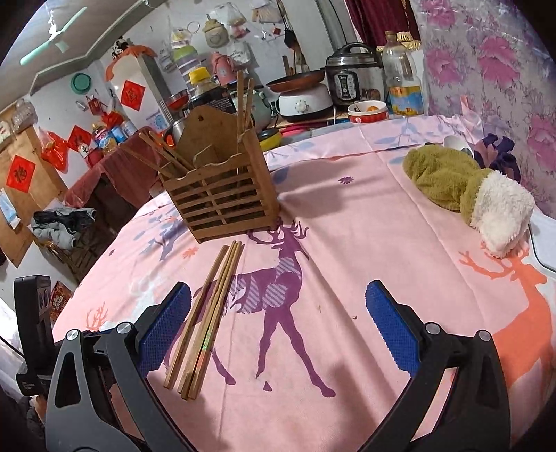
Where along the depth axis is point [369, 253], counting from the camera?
Approximately 0.209 metres.

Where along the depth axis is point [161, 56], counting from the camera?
Approximately 1.644 metres.

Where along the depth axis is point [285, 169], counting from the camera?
Approximately 0.434 metres.

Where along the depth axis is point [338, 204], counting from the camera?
Approximately 0.292 metres.

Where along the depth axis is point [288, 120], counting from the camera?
Approximately 0.810 metres.

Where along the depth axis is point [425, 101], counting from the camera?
Approximately 0.440 metres.

